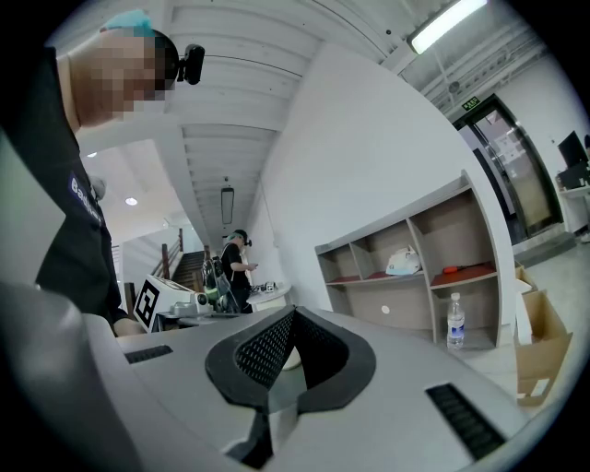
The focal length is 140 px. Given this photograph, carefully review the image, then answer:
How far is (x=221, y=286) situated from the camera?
1237 millimetres

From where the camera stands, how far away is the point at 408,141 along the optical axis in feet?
1.45

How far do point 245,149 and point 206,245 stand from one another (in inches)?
135.44

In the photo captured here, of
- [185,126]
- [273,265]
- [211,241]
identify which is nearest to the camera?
[185,126]

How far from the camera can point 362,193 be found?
2.337 feet

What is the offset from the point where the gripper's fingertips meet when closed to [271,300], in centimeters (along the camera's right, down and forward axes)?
(-21.8, 53.2, 108.5)

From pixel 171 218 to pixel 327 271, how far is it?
6316 mm

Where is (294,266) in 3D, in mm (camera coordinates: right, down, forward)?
(-19, 345, 1525)

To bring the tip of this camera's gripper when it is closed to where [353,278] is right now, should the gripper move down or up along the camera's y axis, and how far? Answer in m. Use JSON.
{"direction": "down", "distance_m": 0.193}

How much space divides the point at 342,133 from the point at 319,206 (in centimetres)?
53.3

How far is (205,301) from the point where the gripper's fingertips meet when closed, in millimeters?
165

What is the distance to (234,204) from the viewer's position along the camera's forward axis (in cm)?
268.1

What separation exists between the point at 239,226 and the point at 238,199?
1193 mm

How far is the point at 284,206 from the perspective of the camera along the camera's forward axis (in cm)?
156.3

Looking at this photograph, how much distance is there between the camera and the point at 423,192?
0.44 meters

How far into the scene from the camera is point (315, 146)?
3.187 feet

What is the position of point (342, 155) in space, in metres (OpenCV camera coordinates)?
(0.290, -0.506, 0.779)

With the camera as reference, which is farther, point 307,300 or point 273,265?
point 273,265

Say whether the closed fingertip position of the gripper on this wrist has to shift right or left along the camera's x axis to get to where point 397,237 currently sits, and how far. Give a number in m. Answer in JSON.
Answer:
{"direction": "right", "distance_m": 0.486}

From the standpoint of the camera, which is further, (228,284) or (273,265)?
(273,265)

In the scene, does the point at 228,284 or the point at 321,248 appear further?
the point at 228,284

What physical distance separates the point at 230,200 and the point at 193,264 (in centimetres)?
377.5

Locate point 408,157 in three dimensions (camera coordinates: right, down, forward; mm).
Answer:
(493, -346, 463)

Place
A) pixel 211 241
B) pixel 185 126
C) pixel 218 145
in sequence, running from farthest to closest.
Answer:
pixel 211 241 > pixel 218 145 > pixel 185 126

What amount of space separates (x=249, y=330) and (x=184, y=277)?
5280mm

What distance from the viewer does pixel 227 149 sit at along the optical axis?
154.4 centimetres

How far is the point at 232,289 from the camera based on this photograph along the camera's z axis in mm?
1290
